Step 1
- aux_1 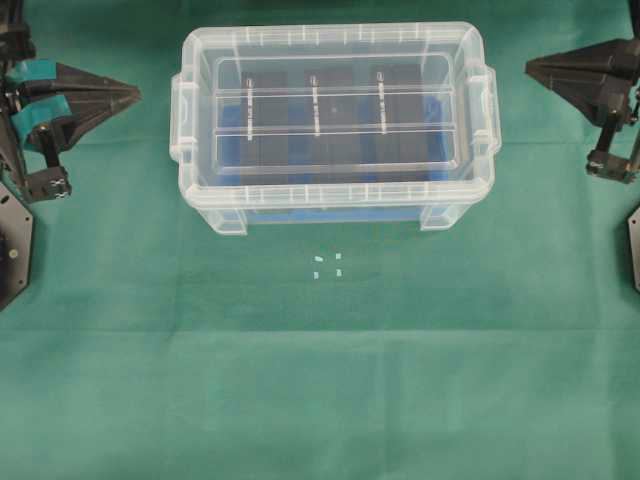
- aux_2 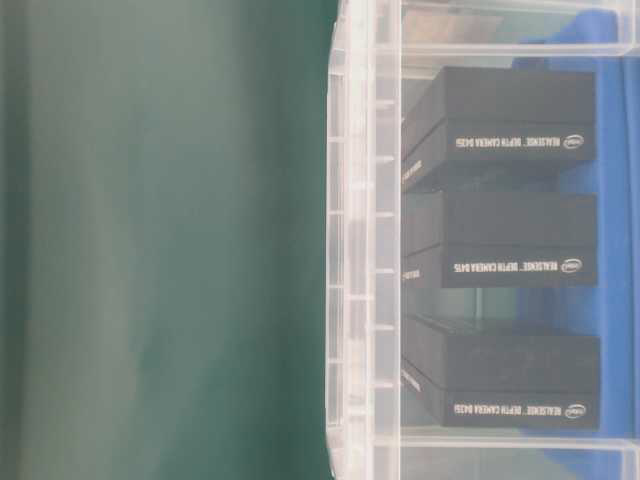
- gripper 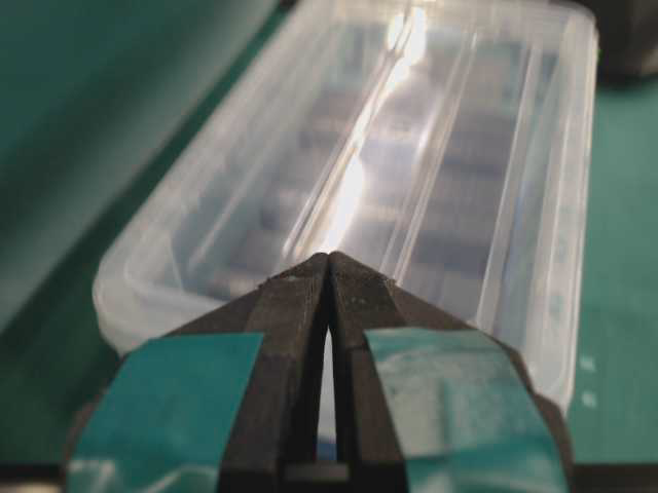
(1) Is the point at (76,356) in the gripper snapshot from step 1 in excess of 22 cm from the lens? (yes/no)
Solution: yes
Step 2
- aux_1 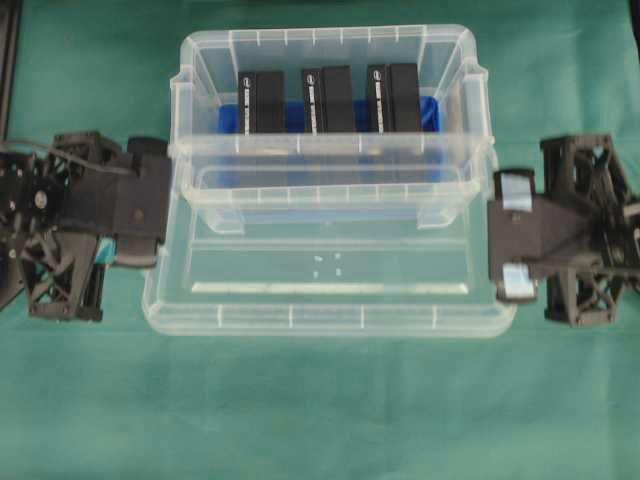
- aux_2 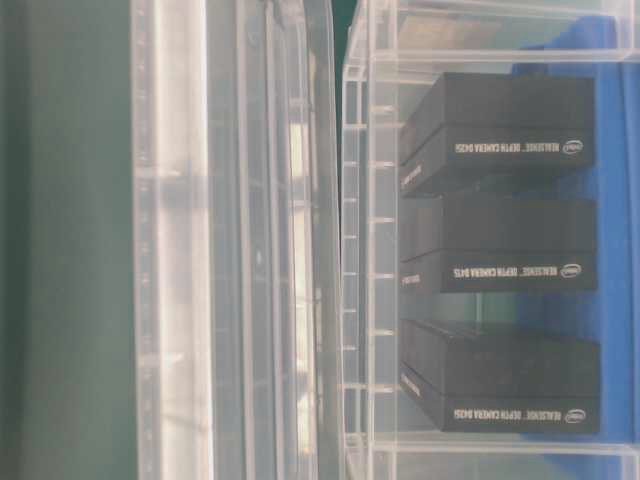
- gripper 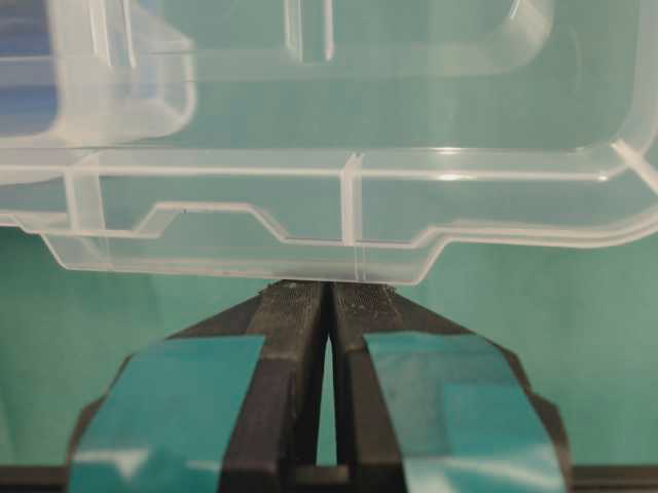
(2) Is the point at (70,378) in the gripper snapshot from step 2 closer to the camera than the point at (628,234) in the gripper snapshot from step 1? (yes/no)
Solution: yes
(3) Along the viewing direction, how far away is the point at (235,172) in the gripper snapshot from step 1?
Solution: 35.2 cm
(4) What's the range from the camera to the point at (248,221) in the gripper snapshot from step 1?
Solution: 39.0 cm
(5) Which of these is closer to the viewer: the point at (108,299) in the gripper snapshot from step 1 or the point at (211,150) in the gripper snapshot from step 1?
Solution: the point at (108,299) in the gripper snapshot from step 1
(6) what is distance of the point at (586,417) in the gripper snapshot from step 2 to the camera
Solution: 39.1 cm
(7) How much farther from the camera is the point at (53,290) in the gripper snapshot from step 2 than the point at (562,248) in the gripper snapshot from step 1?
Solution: 7.9 cm
